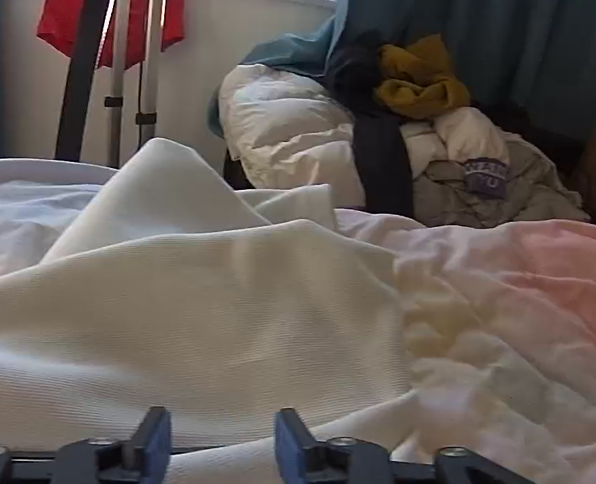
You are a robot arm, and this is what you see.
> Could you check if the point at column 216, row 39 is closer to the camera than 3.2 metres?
yes
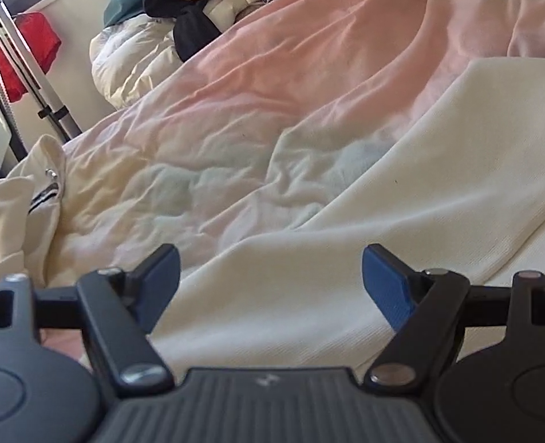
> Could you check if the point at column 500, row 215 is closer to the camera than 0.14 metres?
no
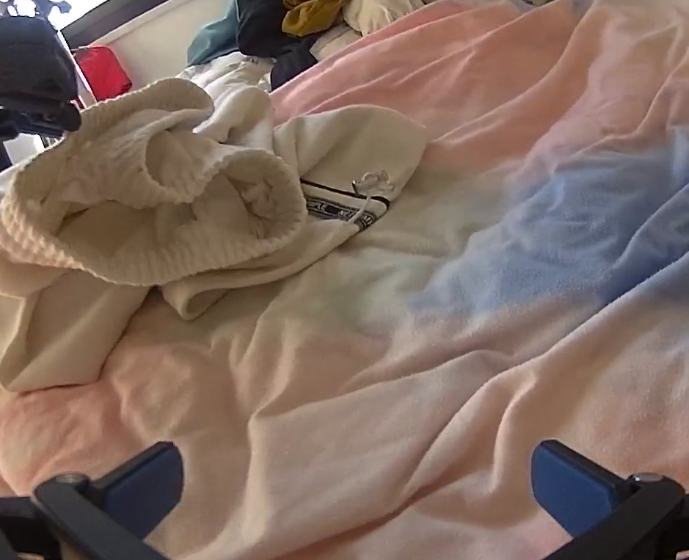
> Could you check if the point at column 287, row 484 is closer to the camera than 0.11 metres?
no
